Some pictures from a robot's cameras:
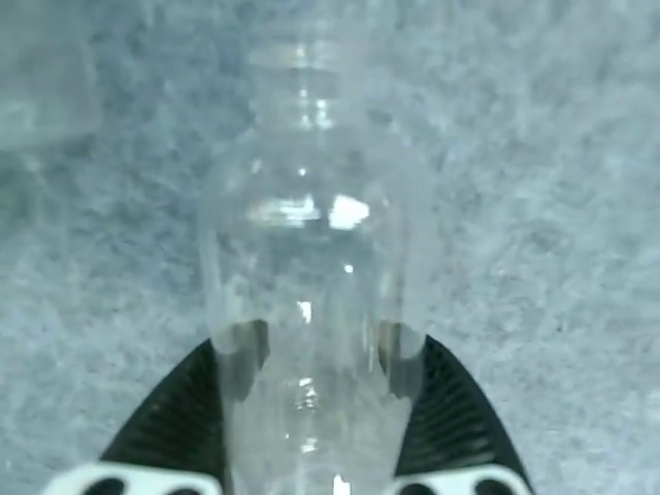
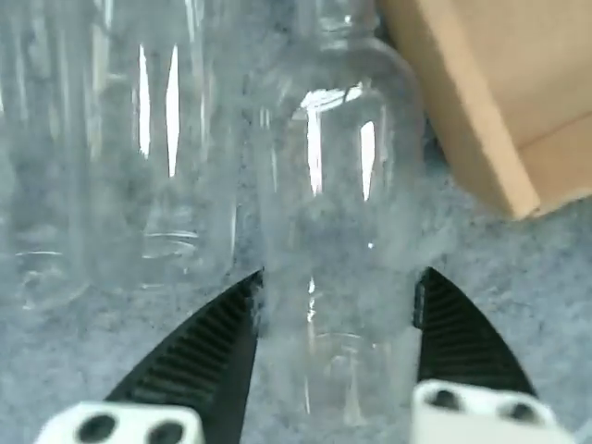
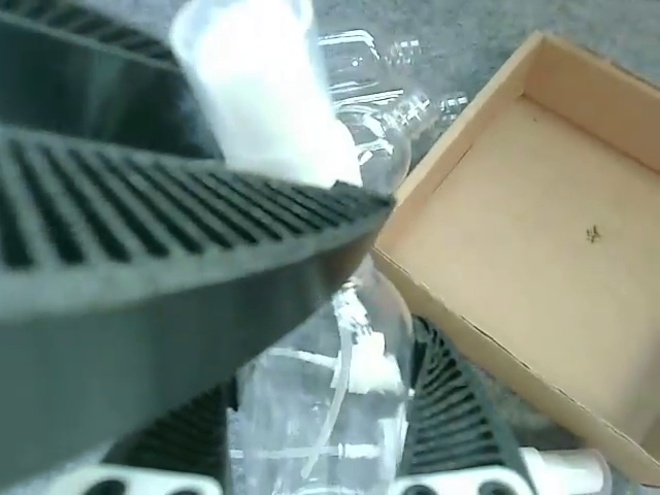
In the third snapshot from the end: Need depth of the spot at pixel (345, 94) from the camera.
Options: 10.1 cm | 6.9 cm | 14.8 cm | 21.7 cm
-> 10.1 cm
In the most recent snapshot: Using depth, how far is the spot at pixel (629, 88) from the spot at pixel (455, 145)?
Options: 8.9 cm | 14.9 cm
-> 8.9 cm
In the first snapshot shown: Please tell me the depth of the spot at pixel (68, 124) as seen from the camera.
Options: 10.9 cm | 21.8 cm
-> 10.9 cm
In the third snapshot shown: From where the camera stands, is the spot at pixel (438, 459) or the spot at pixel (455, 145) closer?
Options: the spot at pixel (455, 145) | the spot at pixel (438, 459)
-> the spot at pixel (438, 459)
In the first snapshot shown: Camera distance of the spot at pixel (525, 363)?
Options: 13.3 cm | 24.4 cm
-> 13.3 cm
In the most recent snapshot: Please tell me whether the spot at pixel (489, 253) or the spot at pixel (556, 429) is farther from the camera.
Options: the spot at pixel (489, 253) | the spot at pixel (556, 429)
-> the spot at pixel (489, 253)
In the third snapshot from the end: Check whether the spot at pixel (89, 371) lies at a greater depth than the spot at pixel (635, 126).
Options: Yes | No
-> Yes
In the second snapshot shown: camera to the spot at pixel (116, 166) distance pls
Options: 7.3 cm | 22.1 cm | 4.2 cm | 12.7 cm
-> 12.7 cm
